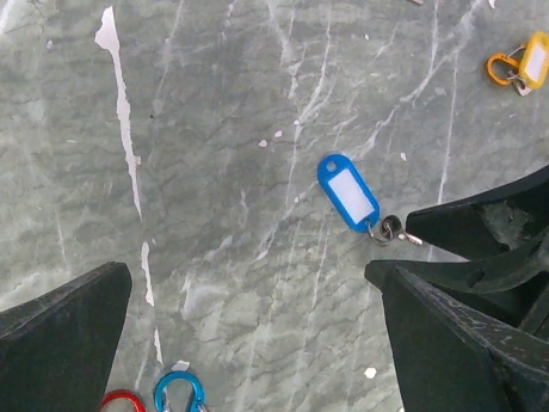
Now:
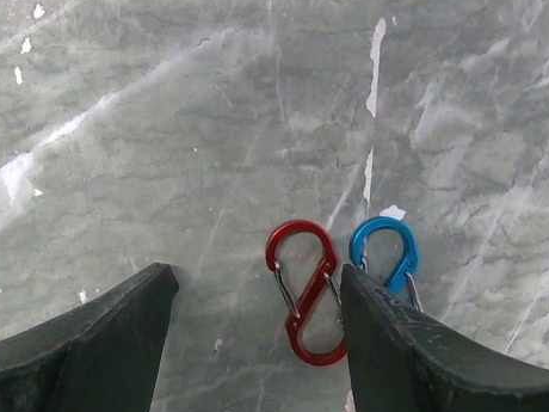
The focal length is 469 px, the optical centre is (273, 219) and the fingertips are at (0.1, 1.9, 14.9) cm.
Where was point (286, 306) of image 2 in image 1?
out of view
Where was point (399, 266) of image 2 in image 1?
[192, 402]
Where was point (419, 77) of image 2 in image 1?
[178, 272]
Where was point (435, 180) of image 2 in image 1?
[205, 336]
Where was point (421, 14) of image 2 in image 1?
[171, 233]
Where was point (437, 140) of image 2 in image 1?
[200, 309]
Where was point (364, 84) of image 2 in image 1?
[141, 286]
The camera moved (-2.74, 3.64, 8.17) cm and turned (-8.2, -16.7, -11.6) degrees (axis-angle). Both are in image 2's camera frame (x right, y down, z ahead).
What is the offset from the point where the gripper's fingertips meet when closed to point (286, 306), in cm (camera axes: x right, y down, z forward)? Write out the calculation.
In image 1: out of view, so can't triangulate
Depth by eye ≈ 15.9 cm
Right of the camera = (x - centre x) * depth / focal length = (286 - 273) * 15.9 / 469 = 0.4 cm
Down from the camera = (y - centre y) * depth / focal length = (306 - 219) * 15.9 / 469 = 2.9 cm
Offset = (right, down, depth) - fingertips = (0.4, 2.9, 15.9) - (0.1, 1.9, 14.9) = (0.3, 1.0, 1.0) cm
Is that point where the fingertips would close? maybe
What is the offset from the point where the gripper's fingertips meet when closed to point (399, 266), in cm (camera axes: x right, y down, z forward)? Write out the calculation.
In image 1: (192, 402)
Lens distortion: small
Without the rotation = (192, 402) rotated by (8.2, 16.7, 11.6) degrees = (303, 321)
Parallax in x = 303 - 399 = -96 px
Pixels from centre = 303 - 273 = 30 px
Depth = (focal length * move right - pixels from centre * move ahead) / parallax = (469 * (-2.74) - 30 * 8.17) / (-96) = (-1285.06 - 245.1) / (-96) = -1530.16 / (-96) = 15.9 cm
Right of the camera = (x - centre x) * depth / focal length = (399 - 273) * 15.9 / 469 = 4.3 cm
Down from the camera = (y - centre y) * depth / focal length = (266 - 219) * 15.9 / 469 = 1.6 cm
Offset = (right, down, depth) - fingertips = (4.3, 1.6, 15.9) - (0.1, 1.9, 14.9) = (4.2, -0.3, 1.0) cm
Is that point where the fingertips would close? maybe
